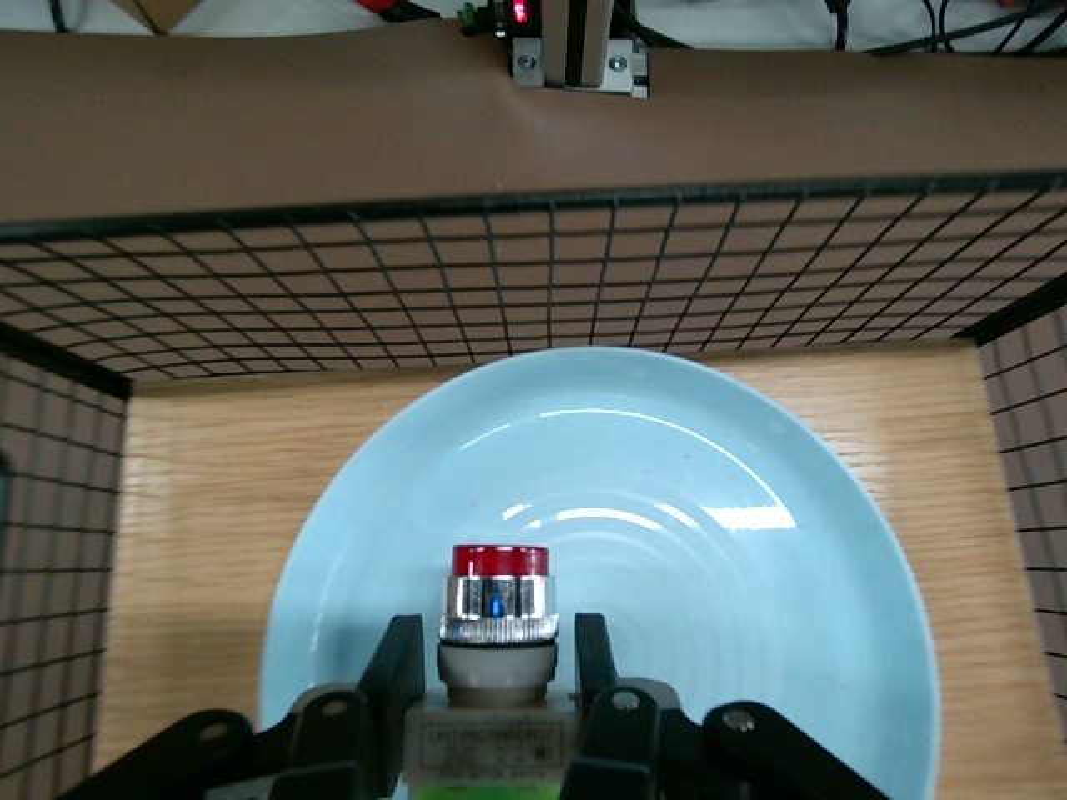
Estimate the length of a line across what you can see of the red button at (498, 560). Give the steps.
Actual size ≈ 2.2 cm
Edges: (454, 560), (547, 560)
Apparent size = 547 − 454 = 93 px
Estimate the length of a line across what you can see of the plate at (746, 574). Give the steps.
Actual size ≈ 17.3 cm
Edges: (309, 520), (917, 592)
Apparent size = √((917 − 309)² + (592 − 520)²) = 612 px
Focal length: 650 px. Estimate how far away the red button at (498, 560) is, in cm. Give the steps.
Distance from the camera = focal length × actual size / apparent size = 650 × 2.2 / 93 = 15.4 cm
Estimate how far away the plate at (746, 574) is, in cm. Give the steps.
Distance from the camera = focal length × actual size / apparent size = 650 × 17.3 / 612 = 18.4 cm
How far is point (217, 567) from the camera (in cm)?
20.0
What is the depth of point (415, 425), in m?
0.193
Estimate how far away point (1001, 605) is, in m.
0.200
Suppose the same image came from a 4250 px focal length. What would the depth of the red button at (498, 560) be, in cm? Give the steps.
Distance from the camera = focal length × actual size / apparent size = 4250 × 2.2 / 93 = 100.5 cm
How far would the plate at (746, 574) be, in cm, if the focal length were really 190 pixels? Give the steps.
Distance from the camera = focal length × actual size / apparent size = 190 × 17.3 / 612 = 5.4 cm
